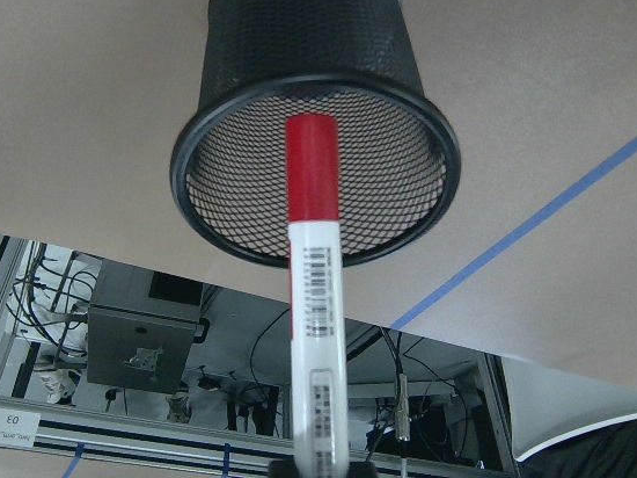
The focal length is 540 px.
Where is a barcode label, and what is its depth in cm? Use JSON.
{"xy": [317, 258], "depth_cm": 14.2}
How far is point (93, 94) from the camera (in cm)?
27.3
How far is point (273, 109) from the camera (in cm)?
24.6
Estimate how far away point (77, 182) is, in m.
0.322
